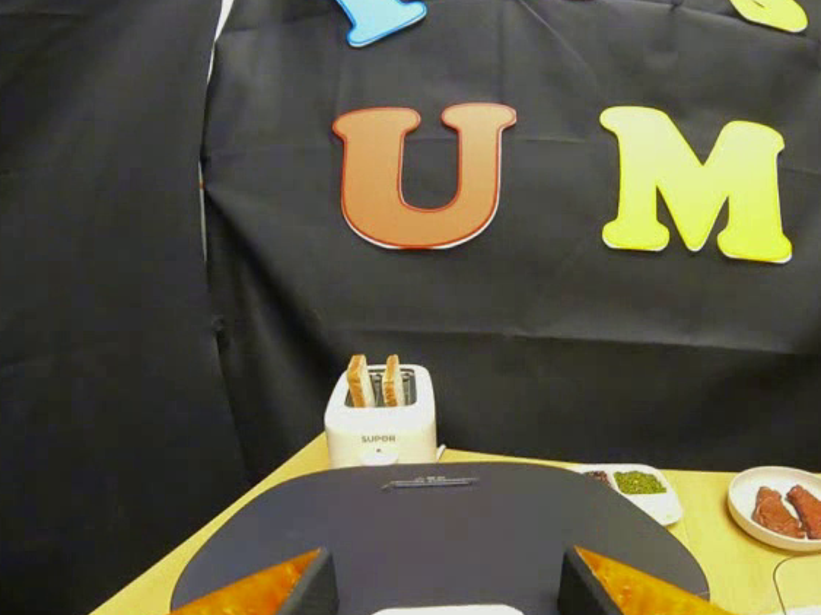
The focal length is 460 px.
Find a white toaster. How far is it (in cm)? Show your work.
Location: (381, 417)
Edges: (324, 421), (433, 412)
Size in pixels = √((433 − 324)² + (421 − 412)²) = 109 px
Real size ≈ 11.1 cm
Depth = focal length × real size / size in pixels = 460 × 11.1 / 109 = 46.8 cm
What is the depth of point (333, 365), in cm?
79.7
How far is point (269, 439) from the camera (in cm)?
87.6
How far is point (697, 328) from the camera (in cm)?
71.8
